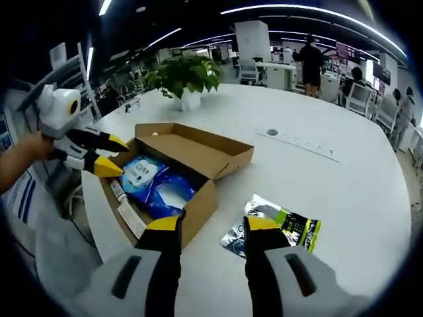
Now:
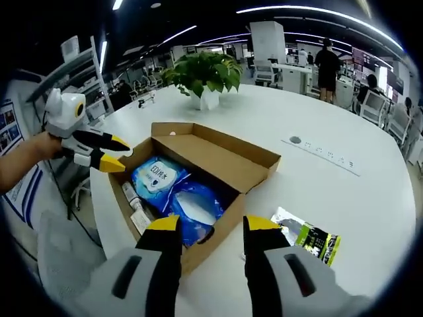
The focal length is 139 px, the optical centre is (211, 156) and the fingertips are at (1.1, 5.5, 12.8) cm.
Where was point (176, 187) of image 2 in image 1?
[156, 179]
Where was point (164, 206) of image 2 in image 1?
[146, 197]
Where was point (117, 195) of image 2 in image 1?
[107, 194]
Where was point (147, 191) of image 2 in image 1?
[132, 187]
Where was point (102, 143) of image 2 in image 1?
[99, 144]
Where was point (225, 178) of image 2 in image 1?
[199, 168]
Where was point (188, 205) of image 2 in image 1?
[167, 194]
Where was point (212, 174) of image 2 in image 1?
[188, 166]
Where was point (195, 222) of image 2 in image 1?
[171, 208]
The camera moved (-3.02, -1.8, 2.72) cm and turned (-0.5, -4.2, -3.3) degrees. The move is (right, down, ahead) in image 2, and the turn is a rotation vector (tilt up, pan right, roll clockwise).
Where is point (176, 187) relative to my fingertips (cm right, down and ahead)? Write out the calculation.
Match in image 1: (156, 179)
Lens distortion: too large to triangulate
Depth: about 25.4 cm
Right of the camera: about -6.8 cm
Down from the camera: about 5.9 cm
Offset = (right, down, depth) - fingertips = (-6.8, 5.9, 25.4) - (1.1, 5.5, 12.8) = (-7.9, 0.4, 12.6) cm
Between the fingers? no
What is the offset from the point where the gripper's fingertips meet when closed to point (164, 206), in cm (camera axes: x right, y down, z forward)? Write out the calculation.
Match in image 1: (146, 197)
Lens distortion: significant, but it mostly cancels in the depth
With the camera's turn undone = (146, 197) rotated by (0.5, 4.2, 3.3) degrees = (156, 191)
Shift in y = 191 - 206 = -15 px
Pixels from centre = 191 - 156 = 35 px
Depth = (focal length * move down - pixels from centre * move ahead) / shift = (139 * (-1.8) - 35 * 2.72) / (-15) = (-250.2 - 95.2) / (-15) = -345.4 / (-15) = 23.0 cm
Right of the camera: about -8.5 cm
Down from the camera: about 9.1 cm
Offset = (right, down, depth) - fingertips = (-8.5, 9.1, 23.0) - (1.1, 5.5, 12.8) = (-9.6, 3.6, 10.2) cm
Between the fingers? no
